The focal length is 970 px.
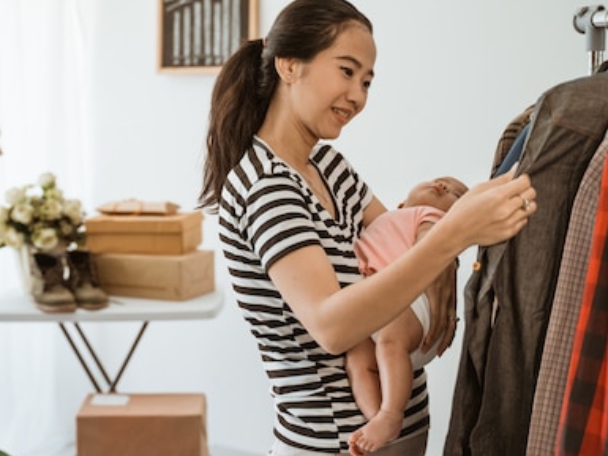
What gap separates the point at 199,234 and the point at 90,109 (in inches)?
41.7

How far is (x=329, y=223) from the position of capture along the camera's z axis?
158cm

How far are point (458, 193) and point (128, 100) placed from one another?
2.27 metres

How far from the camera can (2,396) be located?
3.69 metres

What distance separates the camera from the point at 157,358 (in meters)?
4.02

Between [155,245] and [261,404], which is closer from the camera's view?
[155,245]

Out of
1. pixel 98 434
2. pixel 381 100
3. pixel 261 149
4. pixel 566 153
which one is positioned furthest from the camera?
pixel 381 100

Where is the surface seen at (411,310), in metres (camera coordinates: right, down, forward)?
(0.18, 0.14, 1.64)

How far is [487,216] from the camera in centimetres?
128

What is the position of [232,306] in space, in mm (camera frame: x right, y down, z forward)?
(-281, 312, 3827)

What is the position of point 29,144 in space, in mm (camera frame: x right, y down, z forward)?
(-1071, -326, 3711)

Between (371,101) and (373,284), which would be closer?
(373,284)

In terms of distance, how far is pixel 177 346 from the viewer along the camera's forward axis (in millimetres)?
3966

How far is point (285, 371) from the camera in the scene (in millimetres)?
1596

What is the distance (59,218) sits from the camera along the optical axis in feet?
9.74

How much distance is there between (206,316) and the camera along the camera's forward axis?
2949mm

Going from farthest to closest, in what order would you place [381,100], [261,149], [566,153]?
[381,100]
[261,149]
[566,153]

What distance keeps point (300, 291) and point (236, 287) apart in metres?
0.20

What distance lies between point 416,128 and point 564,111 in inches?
83.2

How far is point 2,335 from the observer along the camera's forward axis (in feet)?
12.0

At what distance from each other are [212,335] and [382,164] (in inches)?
39.7

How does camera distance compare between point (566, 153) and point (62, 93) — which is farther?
point (62, 93)

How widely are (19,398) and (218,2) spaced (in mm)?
1744
